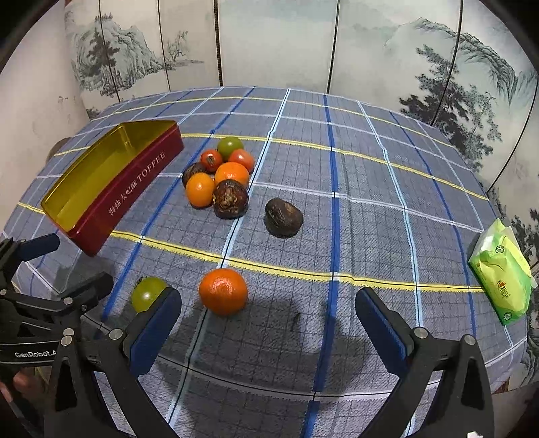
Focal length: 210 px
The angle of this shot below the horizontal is 52°.
